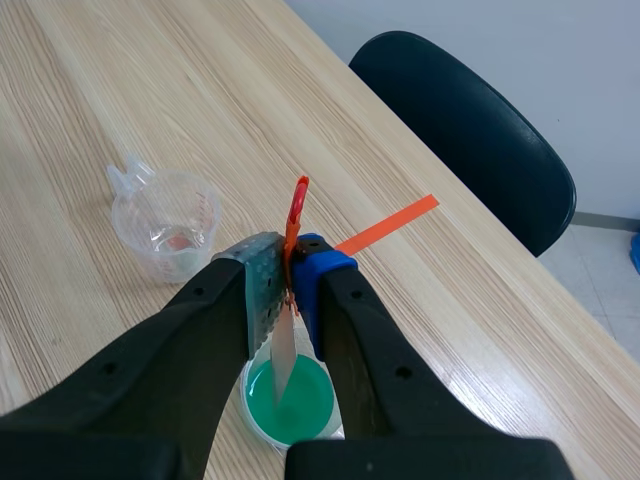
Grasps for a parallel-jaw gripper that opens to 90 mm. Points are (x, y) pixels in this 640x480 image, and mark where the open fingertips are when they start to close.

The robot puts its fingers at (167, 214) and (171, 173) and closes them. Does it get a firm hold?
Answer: Yes

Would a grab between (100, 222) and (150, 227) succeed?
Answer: Yes

